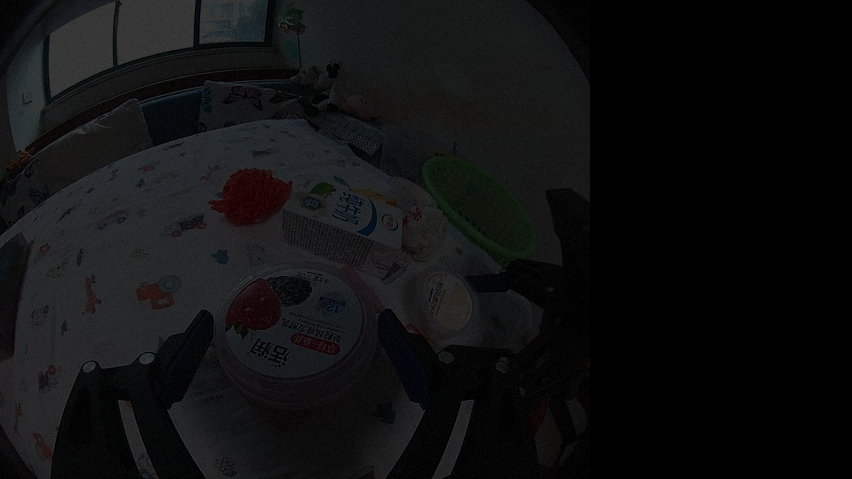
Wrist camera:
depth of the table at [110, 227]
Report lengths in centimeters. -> Approx. 22.0 cm.
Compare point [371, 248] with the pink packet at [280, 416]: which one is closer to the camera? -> The pink packet at [280, 416].
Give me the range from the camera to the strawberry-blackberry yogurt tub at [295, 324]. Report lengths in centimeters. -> Approx. 11.8 cm.
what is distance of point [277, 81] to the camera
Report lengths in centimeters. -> Approx. 111.5 cm.
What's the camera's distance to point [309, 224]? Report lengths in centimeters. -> Approx. 19.2 cm.
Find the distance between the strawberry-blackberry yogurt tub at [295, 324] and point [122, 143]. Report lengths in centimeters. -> Approx. 110.9 cm.
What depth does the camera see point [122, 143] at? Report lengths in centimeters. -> Approx. 71.6 cm.
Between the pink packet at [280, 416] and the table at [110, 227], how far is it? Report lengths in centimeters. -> Approx. 28.3 cm.
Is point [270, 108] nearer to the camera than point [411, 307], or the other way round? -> Point [411, 307].
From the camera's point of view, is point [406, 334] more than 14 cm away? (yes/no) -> No.
